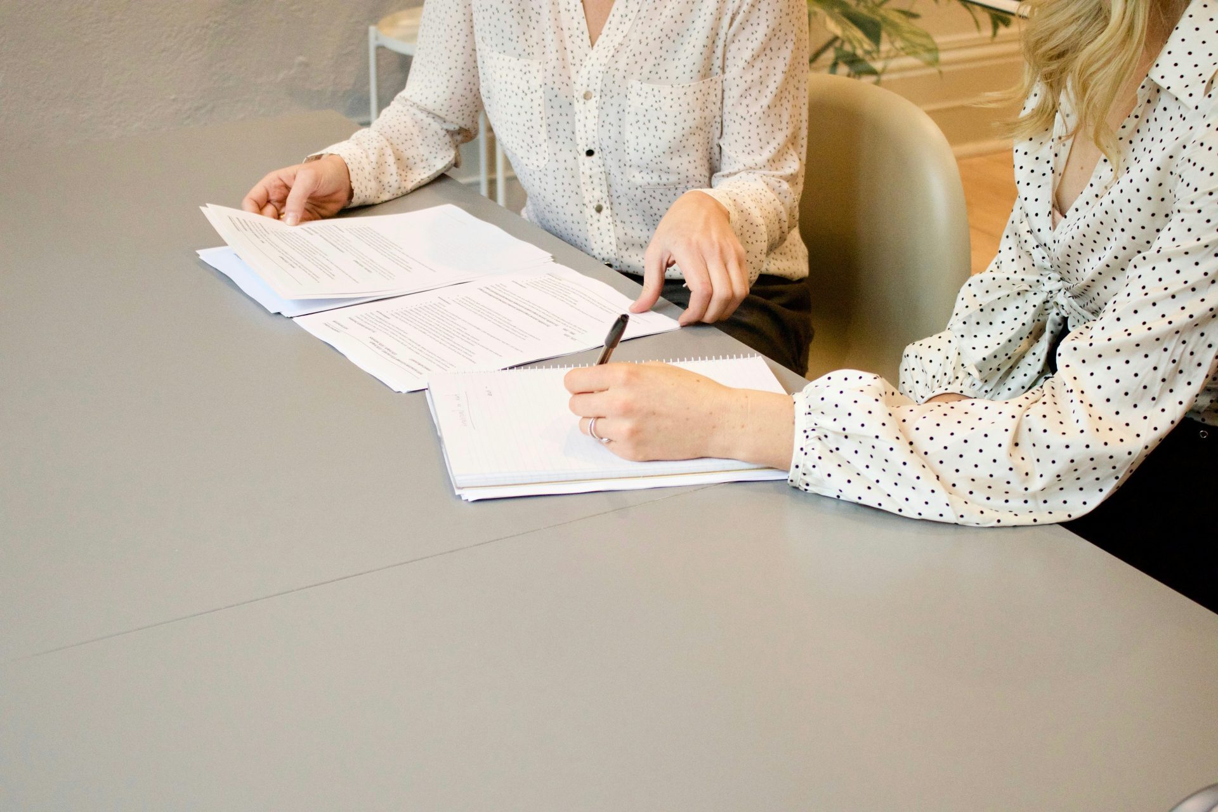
What's the depth to the sheet of white paper at (x=478, y=325) in cm? Digits only.
=> 110.5
quick check: the spiral notebook or the stack of printed documents at (x=418, y=290) closer to cam?
=> spiral notebook
